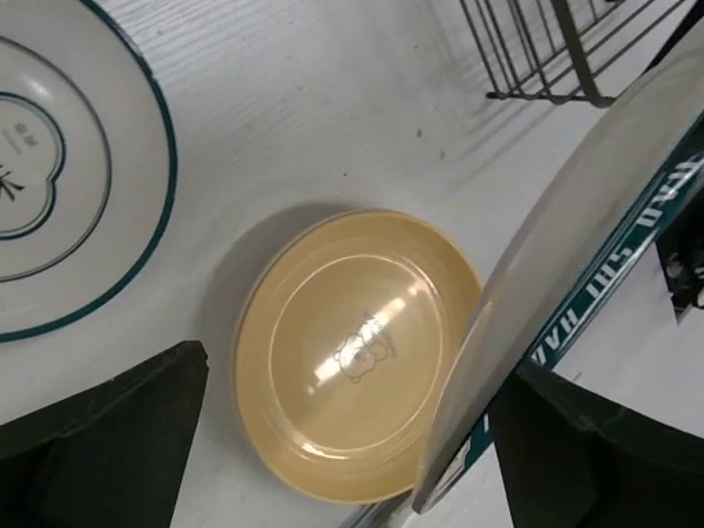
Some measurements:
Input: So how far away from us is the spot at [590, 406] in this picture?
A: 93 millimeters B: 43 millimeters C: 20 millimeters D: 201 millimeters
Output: A
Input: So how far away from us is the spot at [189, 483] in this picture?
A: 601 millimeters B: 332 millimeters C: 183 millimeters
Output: B
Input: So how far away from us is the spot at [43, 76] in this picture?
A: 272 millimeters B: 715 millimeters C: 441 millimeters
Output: A
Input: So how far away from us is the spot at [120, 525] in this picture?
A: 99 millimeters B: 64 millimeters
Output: A
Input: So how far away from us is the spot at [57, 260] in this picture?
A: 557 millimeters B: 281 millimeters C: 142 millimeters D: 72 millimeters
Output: B
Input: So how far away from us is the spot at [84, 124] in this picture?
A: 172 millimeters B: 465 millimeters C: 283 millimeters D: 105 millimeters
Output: C
